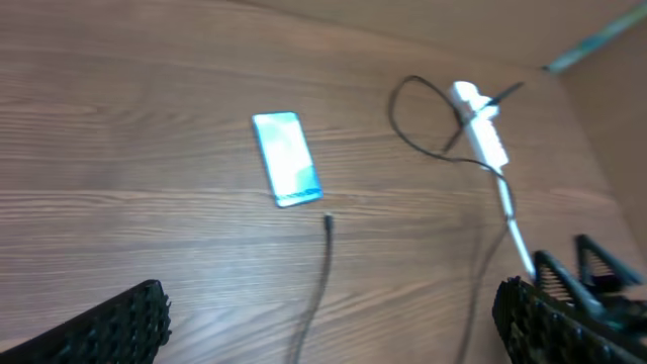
From the jaws, how far left or right is the phone?
6.9 cm to the left
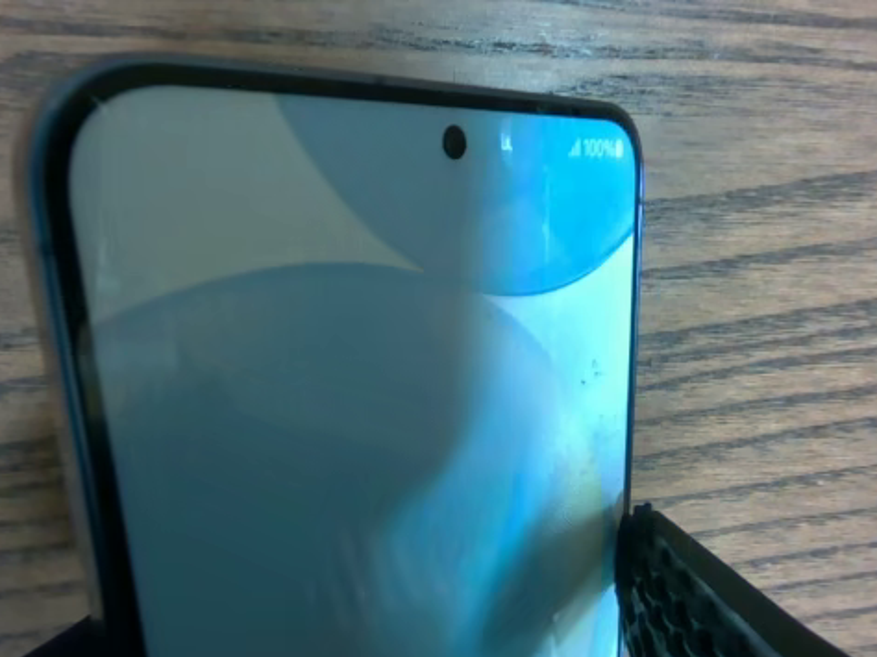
From the jaws, how far left or right is the phone?
1.0 cm to the left
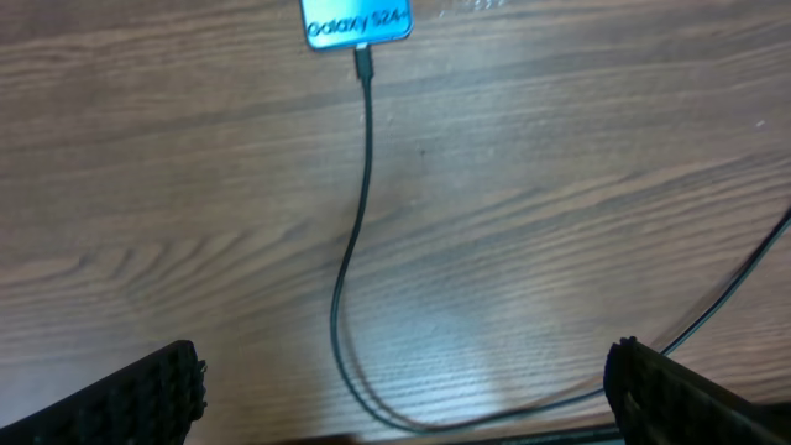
From the jaws, how far left or right is the phone?
3.3 cm to the left
